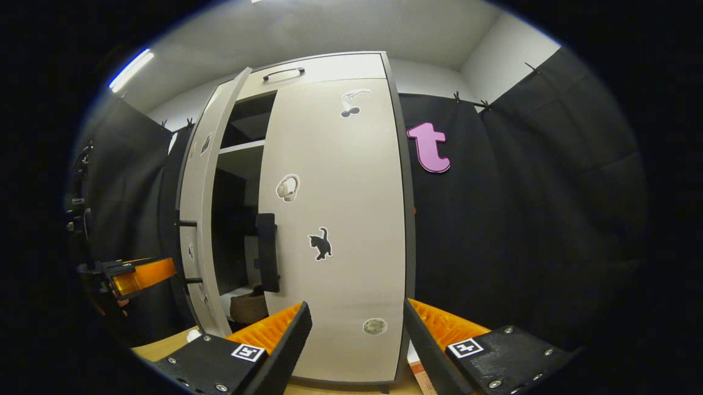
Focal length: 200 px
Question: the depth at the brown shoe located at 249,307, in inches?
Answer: Approximately 11.3 inches.

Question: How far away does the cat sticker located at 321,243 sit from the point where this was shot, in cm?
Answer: I'd say 30.2 centimeters.

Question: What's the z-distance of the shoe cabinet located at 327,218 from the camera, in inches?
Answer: It's about 12.2 inches away.

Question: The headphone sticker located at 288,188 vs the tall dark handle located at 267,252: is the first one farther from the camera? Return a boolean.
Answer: true

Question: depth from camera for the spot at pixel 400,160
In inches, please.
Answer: 12.5 inches from the camera.

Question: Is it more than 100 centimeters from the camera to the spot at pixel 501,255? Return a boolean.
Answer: false

